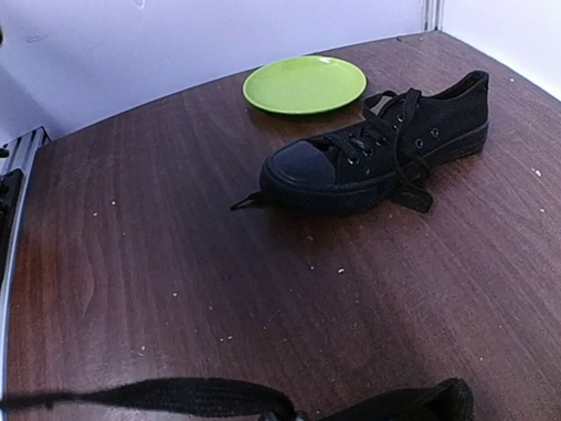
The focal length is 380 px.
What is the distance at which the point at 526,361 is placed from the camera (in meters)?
0.200

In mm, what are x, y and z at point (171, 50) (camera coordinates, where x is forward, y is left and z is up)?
(517, 163, 243)

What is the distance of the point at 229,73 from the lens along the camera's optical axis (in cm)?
57.7

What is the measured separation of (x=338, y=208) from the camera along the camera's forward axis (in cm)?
28.8

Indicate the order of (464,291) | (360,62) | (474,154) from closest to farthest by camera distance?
(464,291), (474,154), (360,62)

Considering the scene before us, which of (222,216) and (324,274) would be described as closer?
(324,274)

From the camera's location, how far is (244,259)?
0.290 metres

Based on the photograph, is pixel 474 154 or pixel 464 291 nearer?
pixel 464 291

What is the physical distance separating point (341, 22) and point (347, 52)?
0.092 m

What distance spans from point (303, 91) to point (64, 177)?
12.26 inches

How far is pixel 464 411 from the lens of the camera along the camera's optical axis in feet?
0.423

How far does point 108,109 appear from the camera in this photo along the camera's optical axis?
0.535 m

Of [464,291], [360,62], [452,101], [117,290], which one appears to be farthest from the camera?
[360,62]

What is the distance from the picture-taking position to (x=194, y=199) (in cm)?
34.4

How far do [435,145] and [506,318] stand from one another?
0.158 metres

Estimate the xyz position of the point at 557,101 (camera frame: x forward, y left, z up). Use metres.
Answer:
(0.410, -0.385, 0.156)

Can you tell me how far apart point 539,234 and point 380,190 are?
0.487 feet

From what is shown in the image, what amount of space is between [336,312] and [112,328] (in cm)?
16.8

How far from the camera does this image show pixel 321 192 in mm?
280

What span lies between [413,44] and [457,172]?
32.4 cm

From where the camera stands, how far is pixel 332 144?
29.9 cm

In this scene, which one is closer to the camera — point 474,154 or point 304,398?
point 304,398

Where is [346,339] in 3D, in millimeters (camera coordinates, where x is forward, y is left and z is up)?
(233, -43, -84)
